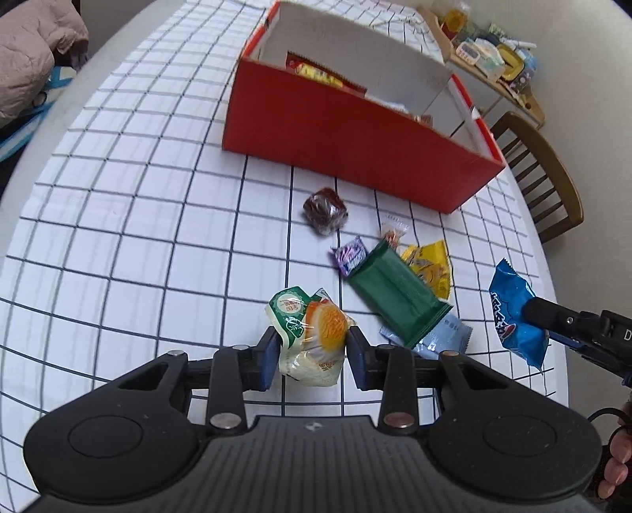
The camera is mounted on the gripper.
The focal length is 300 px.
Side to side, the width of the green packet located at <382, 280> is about 2 in.
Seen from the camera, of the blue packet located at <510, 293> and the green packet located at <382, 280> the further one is the green packet.
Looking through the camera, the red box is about 9 in away.
